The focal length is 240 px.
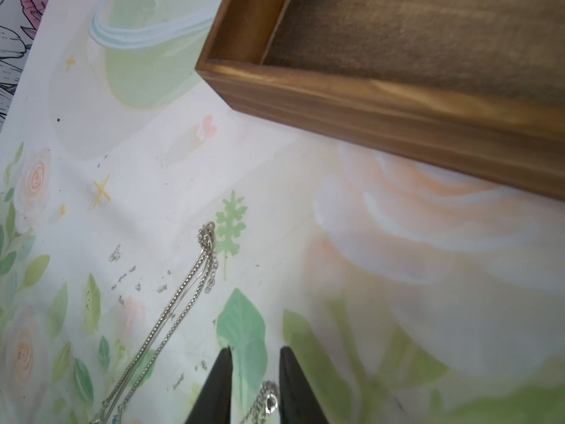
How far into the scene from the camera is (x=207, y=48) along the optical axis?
116 millimetres

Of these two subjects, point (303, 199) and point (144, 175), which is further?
point (144, 175)

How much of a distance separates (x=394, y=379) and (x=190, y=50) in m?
0.225

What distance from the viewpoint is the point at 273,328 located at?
0.117 metres

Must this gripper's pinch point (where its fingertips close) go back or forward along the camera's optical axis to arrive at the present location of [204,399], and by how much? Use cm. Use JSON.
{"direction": "back", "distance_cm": 3.0}

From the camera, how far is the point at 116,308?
0.160 m

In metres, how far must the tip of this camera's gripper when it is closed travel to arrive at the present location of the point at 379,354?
0.050

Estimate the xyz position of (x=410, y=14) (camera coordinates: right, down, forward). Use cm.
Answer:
(5.6, -8.2, 11.7)

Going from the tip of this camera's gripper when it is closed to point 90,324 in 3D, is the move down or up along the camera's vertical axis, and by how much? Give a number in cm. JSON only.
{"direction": "down", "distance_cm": 2.9}

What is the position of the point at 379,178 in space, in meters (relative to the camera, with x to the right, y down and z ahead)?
(0.042, -0.013, 0.112)

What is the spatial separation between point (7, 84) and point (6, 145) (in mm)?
126

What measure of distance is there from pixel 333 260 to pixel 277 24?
0.130 metres

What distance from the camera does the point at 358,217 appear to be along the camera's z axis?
0.113 m

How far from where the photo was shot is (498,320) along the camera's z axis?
9.0 cm

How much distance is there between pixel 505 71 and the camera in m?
0.101

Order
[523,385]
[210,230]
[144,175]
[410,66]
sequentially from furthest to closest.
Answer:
1. [144,175]
2. [210,230]
3. [410,66]
4. [523,385]

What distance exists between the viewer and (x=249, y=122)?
14.4 cm

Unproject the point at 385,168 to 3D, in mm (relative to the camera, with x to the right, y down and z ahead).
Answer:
(45, -17, 112)

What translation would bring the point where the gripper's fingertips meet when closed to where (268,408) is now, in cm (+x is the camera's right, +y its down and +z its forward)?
(0.4, 3.4, 1.8)

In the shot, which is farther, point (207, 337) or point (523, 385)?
point (207, 337)

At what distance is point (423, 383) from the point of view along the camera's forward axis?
9.3 cm

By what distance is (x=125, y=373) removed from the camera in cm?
14.5

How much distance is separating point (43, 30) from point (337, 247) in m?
0.483

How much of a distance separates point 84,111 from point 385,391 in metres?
0.321

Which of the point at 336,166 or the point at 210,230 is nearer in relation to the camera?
the point at 336,166

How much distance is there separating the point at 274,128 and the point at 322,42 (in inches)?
1.85

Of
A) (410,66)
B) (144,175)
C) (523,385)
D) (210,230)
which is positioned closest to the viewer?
(523,385)
